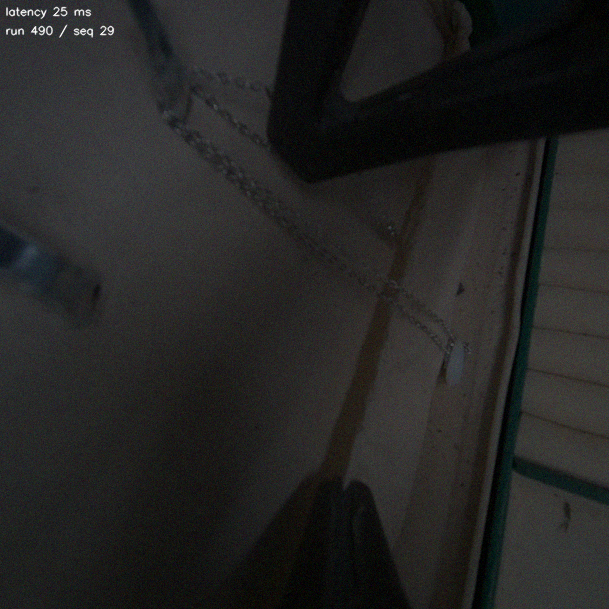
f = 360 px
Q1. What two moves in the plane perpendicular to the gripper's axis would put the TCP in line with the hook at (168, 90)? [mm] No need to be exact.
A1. left: 36 millimetres, then up: 90 millimetres

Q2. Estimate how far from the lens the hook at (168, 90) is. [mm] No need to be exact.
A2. 73 millimetres

